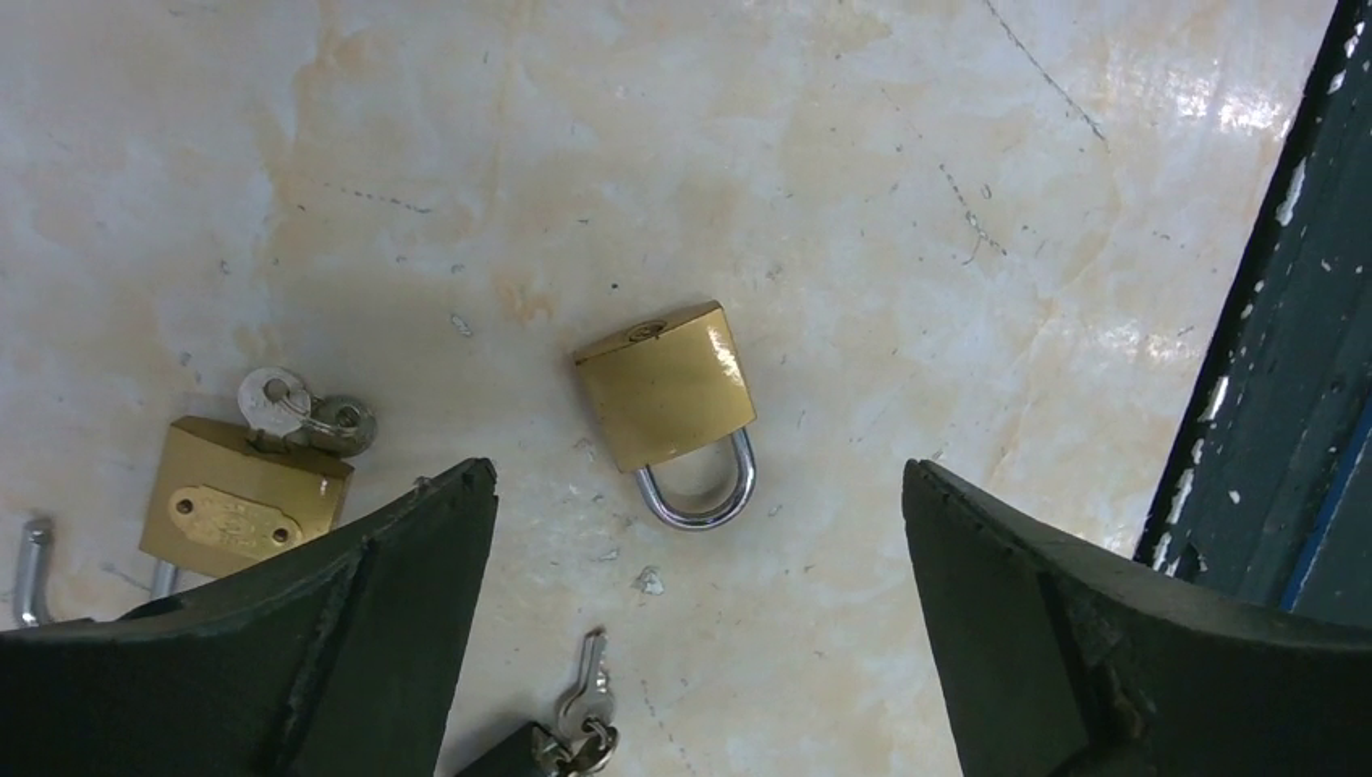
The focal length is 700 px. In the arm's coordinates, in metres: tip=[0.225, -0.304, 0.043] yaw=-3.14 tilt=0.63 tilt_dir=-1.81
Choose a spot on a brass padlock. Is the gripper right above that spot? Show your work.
Brass padlock: at (659, 373)
Going straight down, the gripper lands at: (683, 448)
Offset right in the picture: about -0.006 m
Offset up in the picture: about 0.018 m
Picture right, in the arm's axes = (cos(yaw), sin(yaw)) = (cos(-3.14), sin(-3.14)) = (-1.000, -0.002)
Picture up, in the arm's axes = (-sin(yaw), cos(yaw)) = (0.002, -1.000)
Move = offset right * picture right + offset up * picture up = -0.006 * (-1.000, -0.002) + 0.018 * (0.002, -1.000) = (0.006, -0.018) m
Target = tip + move = (0.225, -0.304) + (0.006, -0.018) = (0.231, -0.322) m
Length of the move = sqrt(0.006^2 + (-0.018)^2) = 0.019 m
Lined up (within 0.02 m)? 0.019 < 0.02, so yes
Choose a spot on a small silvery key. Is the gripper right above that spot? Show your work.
Small silvery key: at (588, 700)
Going straight down, the gripper lands at: (683, 448)
Offset right in the picture: about -0.025 m
Offset up in the picture: about -0.080 m
Picture right, in the arm's axes = (cos(yaw), sin(yaw)) = (cos(-3.14), sin(-3.14)) = (-1.000, -0.002)
Picture up, in the arm's axes = (-sin(yaw), cos(yaw)) = (0.002, -1.000)
Move = offset right * picture right + offset up * picture up = -0.025 * (-1.000, -0.002) + (-0.080) * (0.002, -1.000) = (0.025, 0.080) m
Target = tip + move = (0.225, -0.304) + (0.025, 0.080) = (0.250, -0.224) m
Length of the move = sqrt(0.025^2 + 0.080^2) = 0.084 m
Lined up (within 0.02 m)? 0.084 >= 0.02, so no
